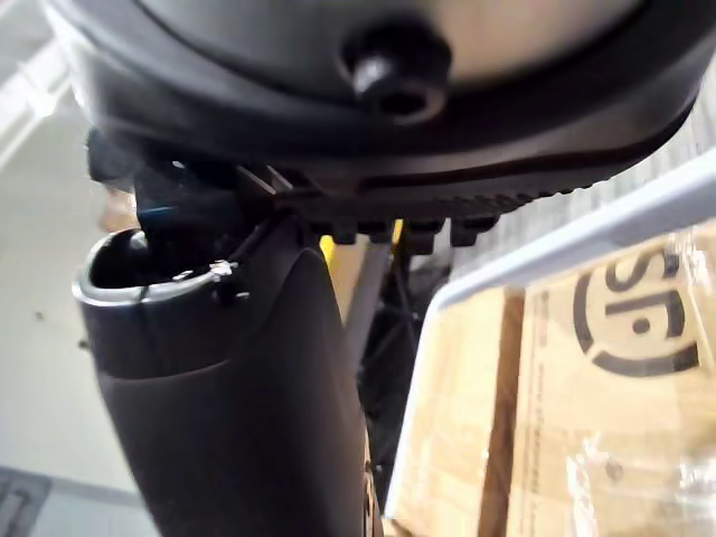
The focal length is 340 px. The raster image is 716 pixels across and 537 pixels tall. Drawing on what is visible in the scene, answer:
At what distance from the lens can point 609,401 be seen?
19.6cm

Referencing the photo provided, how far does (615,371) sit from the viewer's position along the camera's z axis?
0.200m

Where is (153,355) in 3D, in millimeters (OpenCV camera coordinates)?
(-31, 12, 49)

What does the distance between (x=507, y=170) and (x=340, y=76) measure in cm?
3.6

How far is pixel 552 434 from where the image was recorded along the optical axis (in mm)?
214

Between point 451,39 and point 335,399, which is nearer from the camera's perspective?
point 451,39

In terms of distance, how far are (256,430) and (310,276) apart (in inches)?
1.09

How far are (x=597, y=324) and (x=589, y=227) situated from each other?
0.294 ft

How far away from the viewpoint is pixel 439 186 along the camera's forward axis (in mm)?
68

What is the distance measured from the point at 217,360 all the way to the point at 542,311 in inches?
10.52

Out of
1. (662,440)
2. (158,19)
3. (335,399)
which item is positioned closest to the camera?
(158,19)

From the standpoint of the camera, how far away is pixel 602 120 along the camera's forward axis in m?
0.055

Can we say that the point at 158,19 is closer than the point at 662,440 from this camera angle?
Yes

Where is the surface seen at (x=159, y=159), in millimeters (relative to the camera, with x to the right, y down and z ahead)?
(-35, -20, 58)

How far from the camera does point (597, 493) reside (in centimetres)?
17.6

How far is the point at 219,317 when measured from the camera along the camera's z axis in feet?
0.165

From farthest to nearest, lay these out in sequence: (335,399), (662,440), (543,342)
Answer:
(543,342) > (662,440) > (335,399)

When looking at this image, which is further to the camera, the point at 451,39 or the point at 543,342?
the point at 543,342

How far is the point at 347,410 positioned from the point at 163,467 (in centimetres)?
3.8

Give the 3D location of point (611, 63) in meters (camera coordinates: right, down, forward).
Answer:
(0.036, -0.030, 0.048)

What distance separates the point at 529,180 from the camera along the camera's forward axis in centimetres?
6.9

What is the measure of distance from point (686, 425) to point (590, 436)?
0.048m

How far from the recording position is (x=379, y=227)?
0.265 ft
